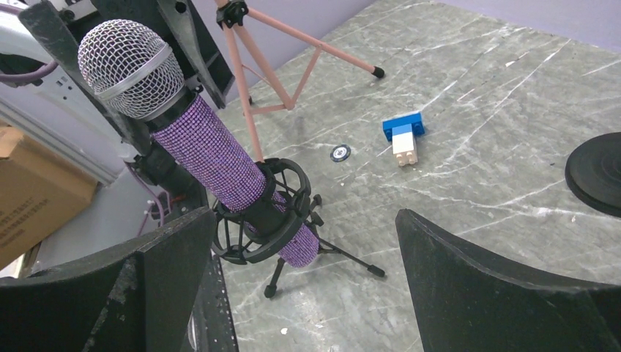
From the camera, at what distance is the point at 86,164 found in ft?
2.922

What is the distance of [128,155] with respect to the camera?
1.968 feet

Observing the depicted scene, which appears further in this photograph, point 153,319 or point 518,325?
point 153,319

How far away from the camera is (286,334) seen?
1.411 ft

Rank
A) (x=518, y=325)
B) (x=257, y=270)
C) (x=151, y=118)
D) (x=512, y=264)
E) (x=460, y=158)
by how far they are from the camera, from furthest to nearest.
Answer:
(x=257, y=270)
(x=460, y=158)
(x=151, y=118)
(x=512, y=264)
(x=518, y=325)

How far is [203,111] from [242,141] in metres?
0.558

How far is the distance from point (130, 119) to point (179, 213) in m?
0.533

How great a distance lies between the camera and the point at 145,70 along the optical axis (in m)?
0.184

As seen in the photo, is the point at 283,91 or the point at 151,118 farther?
the point at 283,91

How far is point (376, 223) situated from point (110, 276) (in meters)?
0.424

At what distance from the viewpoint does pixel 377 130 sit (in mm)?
590

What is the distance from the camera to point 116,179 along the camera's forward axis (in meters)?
0.929

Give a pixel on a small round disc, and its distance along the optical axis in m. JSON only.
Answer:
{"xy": [339, 152], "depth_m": 0.595}

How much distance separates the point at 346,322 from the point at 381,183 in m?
0.216

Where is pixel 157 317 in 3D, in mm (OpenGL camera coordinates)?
(-49, -45, -98)

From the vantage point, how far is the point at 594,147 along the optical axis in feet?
1.274

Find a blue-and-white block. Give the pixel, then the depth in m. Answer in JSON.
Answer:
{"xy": [403, 136], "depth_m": 0.510}

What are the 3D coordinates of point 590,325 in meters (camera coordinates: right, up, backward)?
(0.041, -0.023, -0.047)

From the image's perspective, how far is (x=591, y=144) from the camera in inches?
15.42
